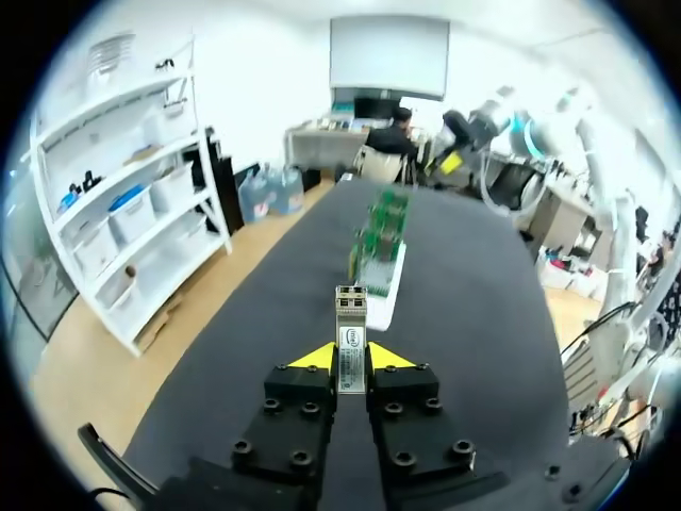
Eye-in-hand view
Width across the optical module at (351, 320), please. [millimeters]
Around 16 mm.
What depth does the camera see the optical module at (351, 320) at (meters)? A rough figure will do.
Around 0.11 m.
